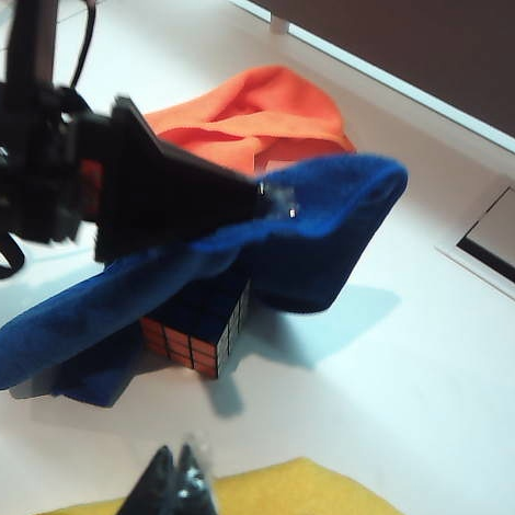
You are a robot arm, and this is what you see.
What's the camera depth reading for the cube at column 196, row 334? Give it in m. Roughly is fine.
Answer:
0.31 m
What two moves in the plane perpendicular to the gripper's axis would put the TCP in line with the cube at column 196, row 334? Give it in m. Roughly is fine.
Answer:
0.01 m left, 0.12 m down
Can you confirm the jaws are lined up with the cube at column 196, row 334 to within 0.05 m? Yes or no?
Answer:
no
